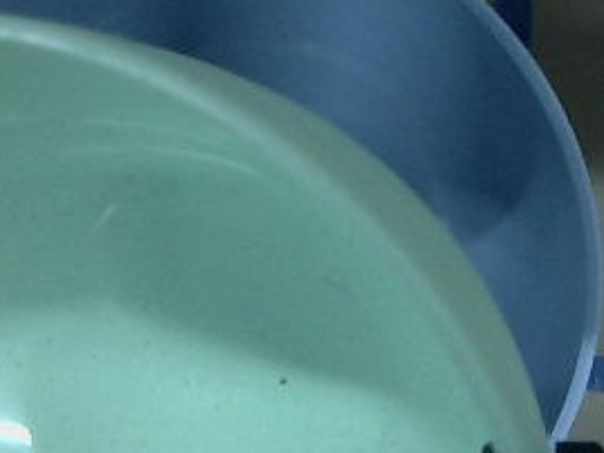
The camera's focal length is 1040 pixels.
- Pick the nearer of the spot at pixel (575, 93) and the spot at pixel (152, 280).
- the spot at pixel (152, 280)
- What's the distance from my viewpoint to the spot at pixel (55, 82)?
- 171 mm
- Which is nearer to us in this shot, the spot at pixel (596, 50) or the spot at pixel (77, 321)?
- the spot at pixel (77, 321)
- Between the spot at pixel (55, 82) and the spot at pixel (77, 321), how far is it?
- 52 mm
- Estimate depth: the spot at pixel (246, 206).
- 190 mm
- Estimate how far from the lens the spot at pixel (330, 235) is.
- 185 mm
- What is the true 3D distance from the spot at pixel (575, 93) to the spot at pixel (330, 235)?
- 105 mm
